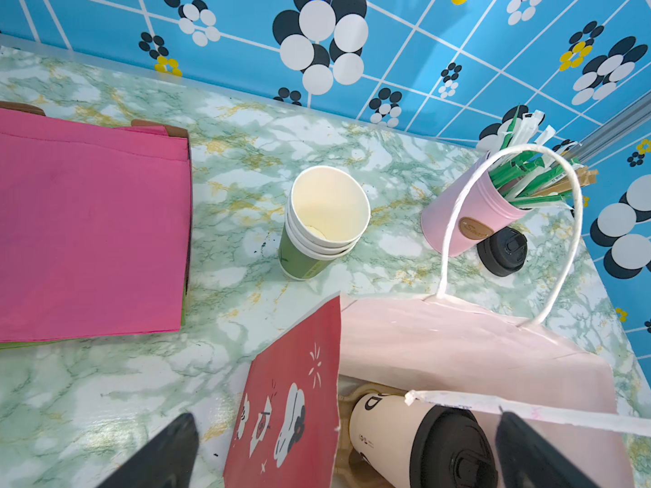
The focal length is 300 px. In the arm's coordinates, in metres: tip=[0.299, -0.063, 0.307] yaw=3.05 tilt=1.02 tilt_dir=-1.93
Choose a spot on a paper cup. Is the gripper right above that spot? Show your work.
Paper cup: at (331, 211)
Spot straight below the gripper: (253, 430)
Gap right in the picture ~ 0.064 m
Gap up in the picture ~ 0.216 m
Picture right, in the arm's axes = (cos(yaw), sin(yaw)) = (cos(3.05), sin(3.05)) = (-0.996, 0.091)
Picture up, in the arm's axes = (-sin(yaw), cos(yaw)) = (-0.091, -0.996)
Move = gap right * picture right + gap up * picture up = 0.064 * (-0.996, 0.091) + 0.216 * (-0.091, -0.996) = (-0.083, -0.209) m
Goal = tip + move = (0.299, -0.063) + (-0.083, -0.209) = (0.216, -0.272) m
Distance to move = sqrt((-0.083)**2 + (-0.209)**2) = 0.225 m
Lined up (within 0.02 m)? 0.225 >= 0.02, so no
